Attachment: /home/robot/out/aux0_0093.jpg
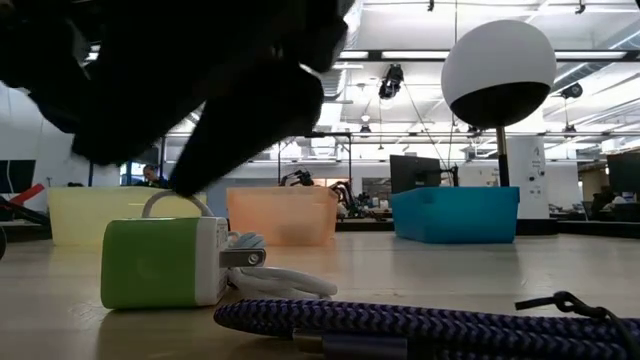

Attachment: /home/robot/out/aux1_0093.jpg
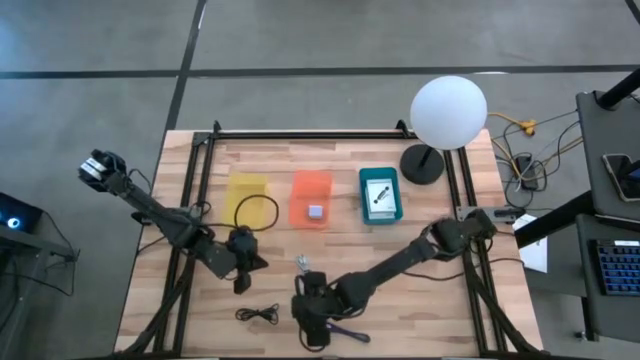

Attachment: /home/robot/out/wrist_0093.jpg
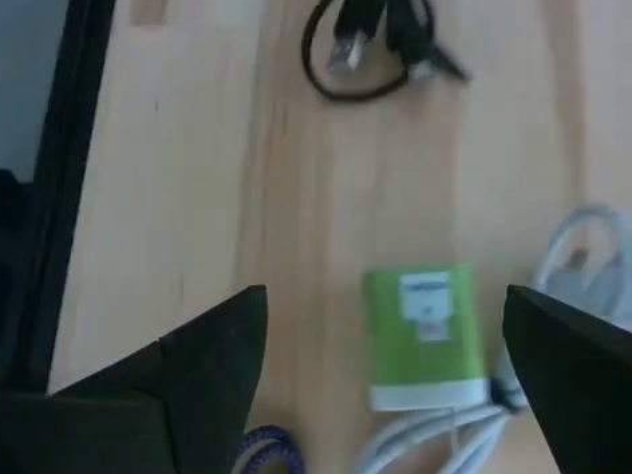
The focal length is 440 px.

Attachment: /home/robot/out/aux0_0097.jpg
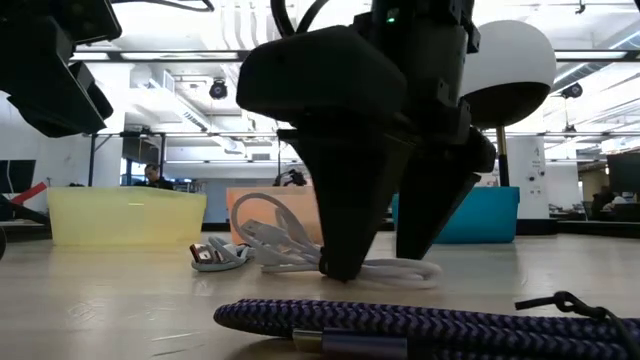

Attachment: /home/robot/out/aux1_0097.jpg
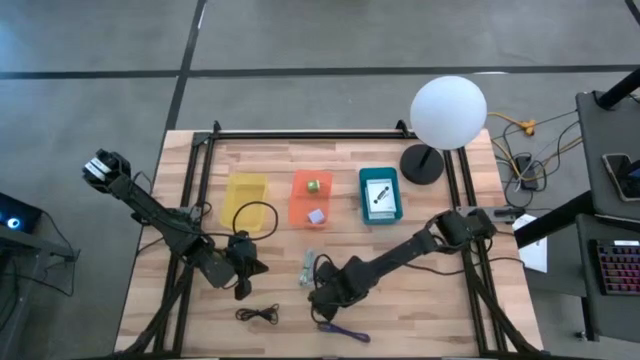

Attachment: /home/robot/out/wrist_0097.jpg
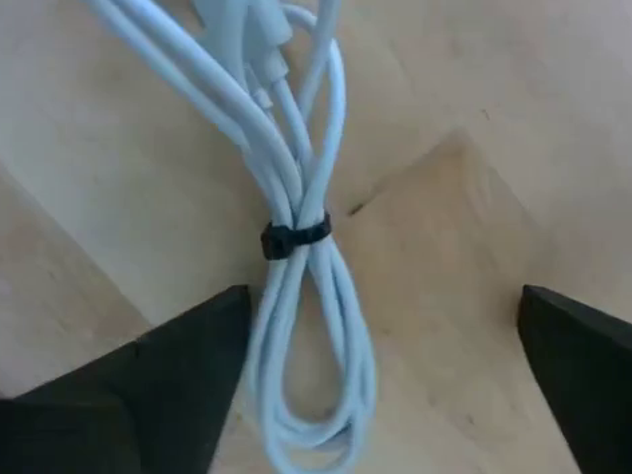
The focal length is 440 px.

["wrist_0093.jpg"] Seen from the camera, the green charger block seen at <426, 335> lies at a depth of 114 millimetres.
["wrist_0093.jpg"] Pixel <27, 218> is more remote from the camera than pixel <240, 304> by 75 millimetres.
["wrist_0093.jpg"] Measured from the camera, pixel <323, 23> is 170 millimetres away.
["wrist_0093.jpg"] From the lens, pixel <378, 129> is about 160 millimetres away.
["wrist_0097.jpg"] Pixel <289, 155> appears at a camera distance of 88 millimetres.
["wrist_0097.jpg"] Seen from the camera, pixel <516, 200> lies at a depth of 94 millimetres.
